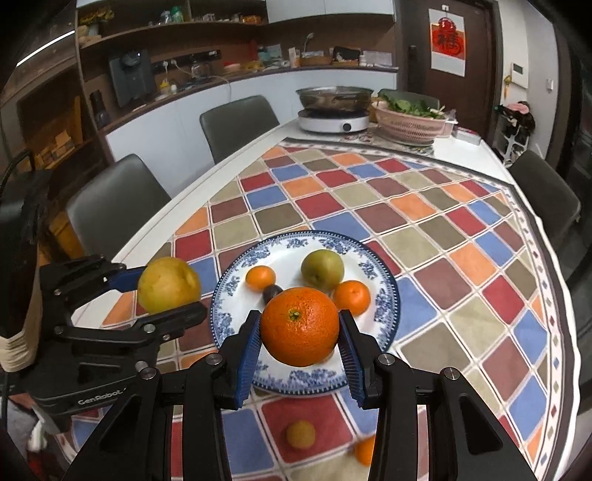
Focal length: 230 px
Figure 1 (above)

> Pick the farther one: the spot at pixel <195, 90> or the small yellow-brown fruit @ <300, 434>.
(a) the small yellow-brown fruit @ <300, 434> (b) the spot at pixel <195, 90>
b
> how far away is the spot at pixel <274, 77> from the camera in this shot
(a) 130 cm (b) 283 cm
a
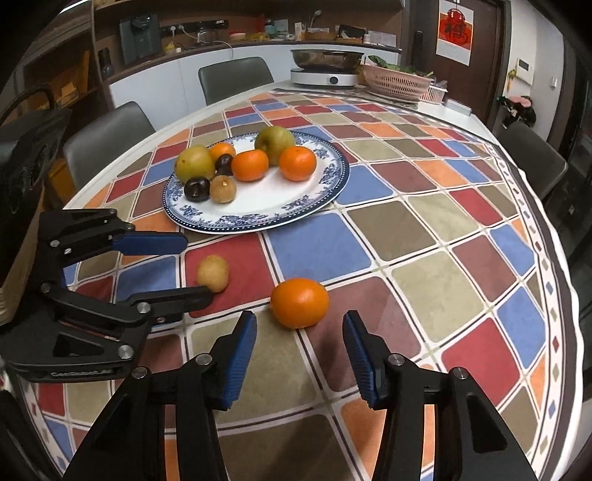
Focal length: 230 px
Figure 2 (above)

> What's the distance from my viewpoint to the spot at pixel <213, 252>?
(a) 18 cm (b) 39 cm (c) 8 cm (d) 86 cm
a
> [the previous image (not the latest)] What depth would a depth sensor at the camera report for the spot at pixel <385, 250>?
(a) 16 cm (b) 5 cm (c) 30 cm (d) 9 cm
c
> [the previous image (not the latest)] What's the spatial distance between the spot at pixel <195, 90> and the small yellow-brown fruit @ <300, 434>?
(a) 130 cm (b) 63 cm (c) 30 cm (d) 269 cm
a
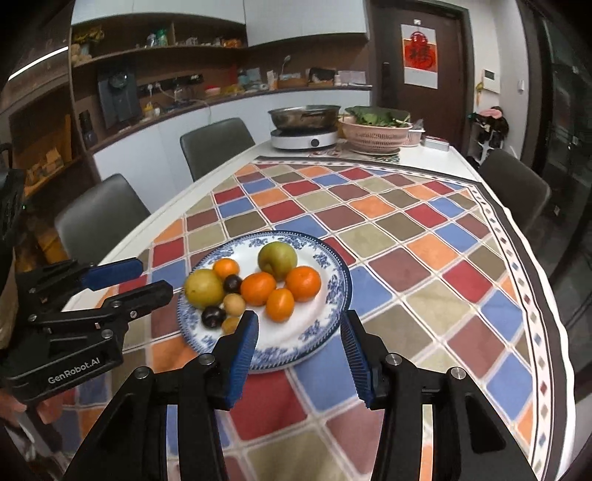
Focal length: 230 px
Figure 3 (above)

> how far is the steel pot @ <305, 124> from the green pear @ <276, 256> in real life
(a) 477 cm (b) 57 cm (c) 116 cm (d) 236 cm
b
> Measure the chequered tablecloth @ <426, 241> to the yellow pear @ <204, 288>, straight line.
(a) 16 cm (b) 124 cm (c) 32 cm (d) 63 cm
c
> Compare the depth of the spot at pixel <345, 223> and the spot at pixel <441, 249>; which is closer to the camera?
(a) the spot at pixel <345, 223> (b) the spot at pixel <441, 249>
b
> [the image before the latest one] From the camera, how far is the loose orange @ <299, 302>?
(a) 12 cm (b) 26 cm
a
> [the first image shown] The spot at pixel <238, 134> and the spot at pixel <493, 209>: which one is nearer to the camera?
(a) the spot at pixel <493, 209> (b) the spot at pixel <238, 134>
a
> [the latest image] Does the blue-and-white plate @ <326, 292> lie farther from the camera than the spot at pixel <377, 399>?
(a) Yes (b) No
a
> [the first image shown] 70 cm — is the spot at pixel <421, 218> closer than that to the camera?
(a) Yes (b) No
a
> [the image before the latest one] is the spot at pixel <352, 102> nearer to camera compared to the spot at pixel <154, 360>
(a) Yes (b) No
b
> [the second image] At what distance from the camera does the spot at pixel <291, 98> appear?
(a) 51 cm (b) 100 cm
a
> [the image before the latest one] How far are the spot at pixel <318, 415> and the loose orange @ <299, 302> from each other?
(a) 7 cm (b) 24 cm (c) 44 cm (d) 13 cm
a
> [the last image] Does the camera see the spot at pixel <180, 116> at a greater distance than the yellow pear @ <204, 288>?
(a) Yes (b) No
a
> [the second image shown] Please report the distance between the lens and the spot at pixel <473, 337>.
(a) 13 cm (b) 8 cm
a
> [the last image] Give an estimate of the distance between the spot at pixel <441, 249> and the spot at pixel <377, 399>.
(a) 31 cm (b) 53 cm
a
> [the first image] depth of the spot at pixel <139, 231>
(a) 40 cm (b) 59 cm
a
